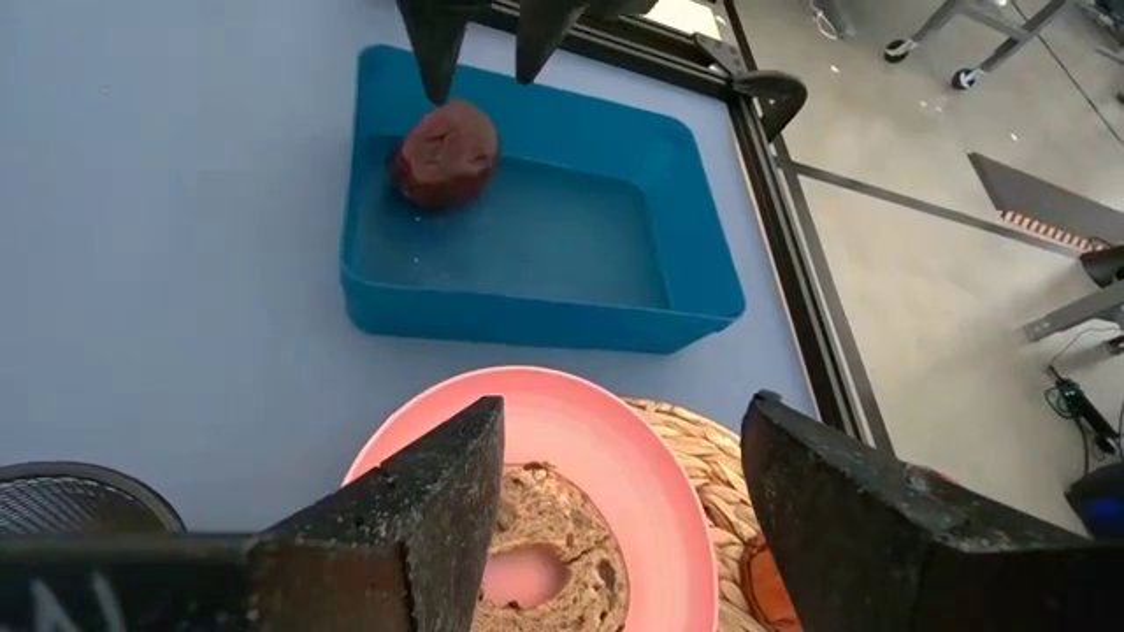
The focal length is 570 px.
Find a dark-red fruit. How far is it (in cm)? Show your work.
Location: (445, 157)
Edges: (411, 202), (484, 115)
Apparent size = √((484 - 411)² + (202 - 115)²) = 114 px
Physical size ≈ 7.5 cm
Distance = focal length × physical size / apparent size = 570 × 7.5 / 114 = 37.5 cm
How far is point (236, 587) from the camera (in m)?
0.04
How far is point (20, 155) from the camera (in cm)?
30.9
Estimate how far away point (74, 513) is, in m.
0.18
